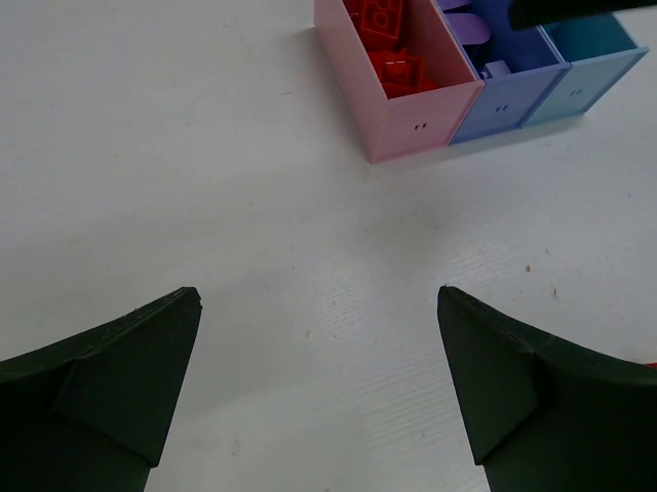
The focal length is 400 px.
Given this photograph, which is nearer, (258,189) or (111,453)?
(111,453)

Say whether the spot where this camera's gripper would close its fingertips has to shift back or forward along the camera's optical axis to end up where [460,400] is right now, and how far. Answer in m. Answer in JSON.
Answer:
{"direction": "back", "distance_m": 0.023}

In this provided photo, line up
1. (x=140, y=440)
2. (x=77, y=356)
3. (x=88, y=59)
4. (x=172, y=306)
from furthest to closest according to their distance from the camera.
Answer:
(x=88, y=59), (x=172, y=306), (x=140, y=440), (x=77, y=356)

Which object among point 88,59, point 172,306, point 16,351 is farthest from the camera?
point 88,59

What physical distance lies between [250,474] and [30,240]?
22.9 cm

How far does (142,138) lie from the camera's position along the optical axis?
0.33 m

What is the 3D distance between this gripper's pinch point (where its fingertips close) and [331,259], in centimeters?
15.7

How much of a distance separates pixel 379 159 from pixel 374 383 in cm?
18.0

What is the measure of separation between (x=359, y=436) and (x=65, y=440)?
216mm

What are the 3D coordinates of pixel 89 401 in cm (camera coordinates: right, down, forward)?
(-5.1, 3.2, 8.4)

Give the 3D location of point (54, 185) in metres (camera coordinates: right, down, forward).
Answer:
(-0.214, -0.052, 0.308)

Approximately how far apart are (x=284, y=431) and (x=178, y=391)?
0.486 ft

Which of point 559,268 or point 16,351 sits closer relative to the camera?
point 16,351

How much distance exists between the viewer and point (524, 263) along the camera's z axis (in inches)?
12.55

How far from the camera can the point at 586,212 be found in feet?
1.12

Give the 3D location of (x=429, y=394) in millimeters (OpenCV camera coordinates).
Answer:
(68, 98, 276)

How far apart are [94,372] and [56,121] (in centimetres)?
32.8

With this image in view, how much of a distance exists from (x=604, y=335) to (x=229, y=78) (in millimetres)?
377

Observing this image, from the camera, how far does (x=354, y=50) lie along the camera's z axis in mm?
308

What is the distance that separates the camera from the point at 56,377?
0.07 m

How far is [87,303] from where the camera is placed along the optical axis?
0.911 ft

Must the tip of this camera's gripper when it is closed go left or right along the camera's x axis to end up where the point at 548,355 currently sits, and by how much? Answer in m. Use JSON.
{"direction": "right", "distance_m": 0.050}

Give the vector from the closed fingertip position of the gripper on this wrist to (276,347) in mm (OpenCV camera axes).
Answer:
(-32, 51, 129)

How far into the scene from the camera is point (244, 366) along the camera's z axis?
0.893 ft

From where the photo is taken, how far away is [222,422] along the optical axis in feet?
0.85

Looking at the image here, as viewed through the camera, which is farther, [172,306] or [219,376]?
[219,376]

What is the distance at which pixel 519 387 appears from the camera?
8.6cm
